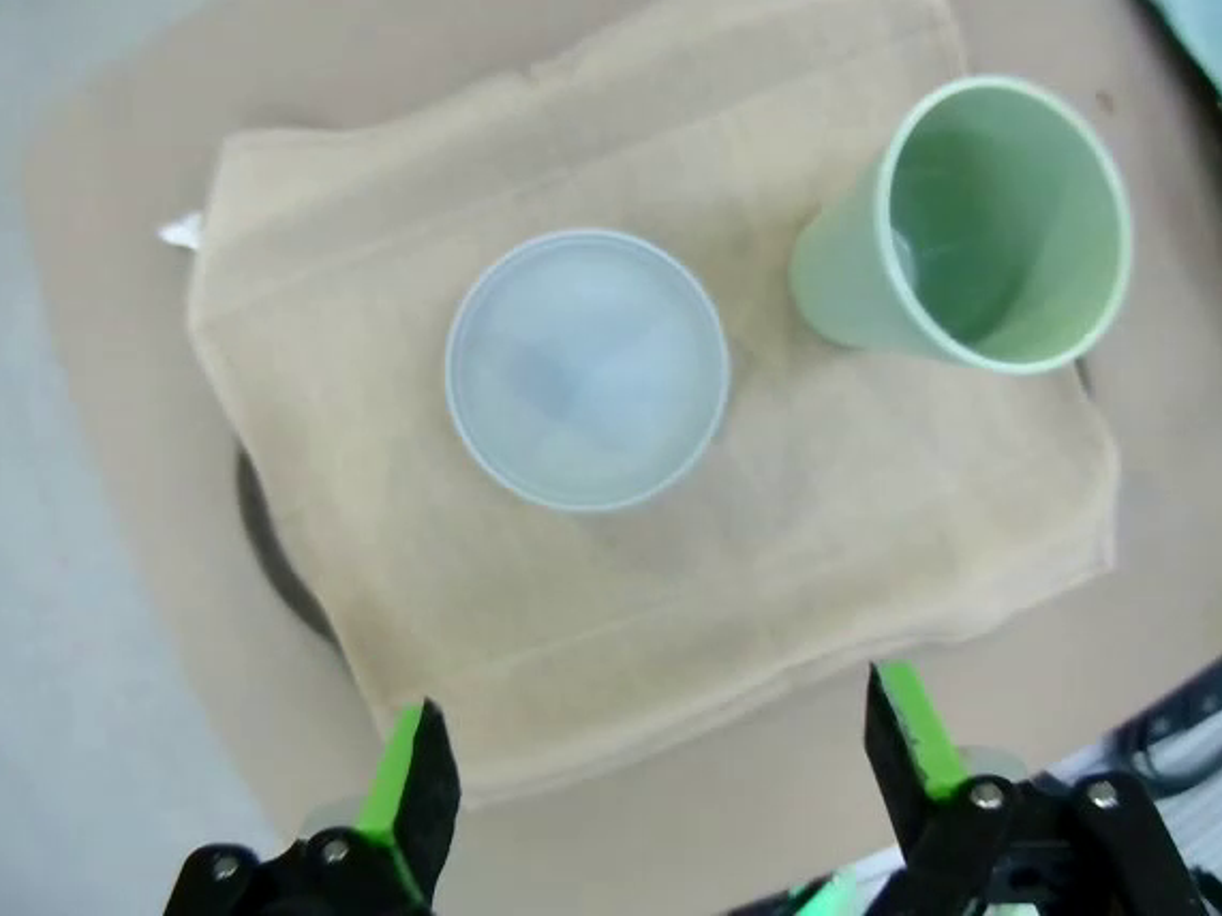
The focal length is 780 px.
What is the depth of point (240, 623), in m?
0.362
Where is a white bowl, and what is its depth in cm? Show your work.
Location: (587, 369)
Edges: (446, 370), (728, 370)
Apparent span = 728 - 446 = 282 px
Real span ≈ 12.2 cm
Depth = focal length × real span / apparent span = 780 × 12.2 / 282 = 33.7 cm
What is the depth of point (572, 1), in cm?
35.0
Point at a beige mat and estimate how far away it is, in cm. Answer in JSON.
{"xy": [745, 531], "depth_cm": 37.6}
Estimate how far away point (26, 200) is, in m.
0.331
